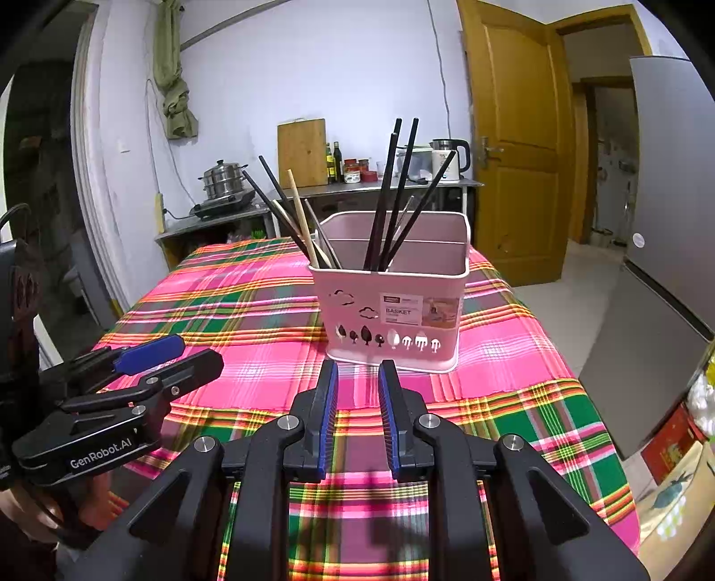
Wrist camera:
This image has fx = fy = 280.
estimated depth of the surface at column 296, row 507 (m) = 0.158
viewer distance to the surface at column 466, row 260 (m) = 0.228
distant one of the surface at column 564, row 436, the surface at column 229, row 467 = surface at column 564, row 436
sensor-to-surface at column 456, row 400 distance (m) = 0.231
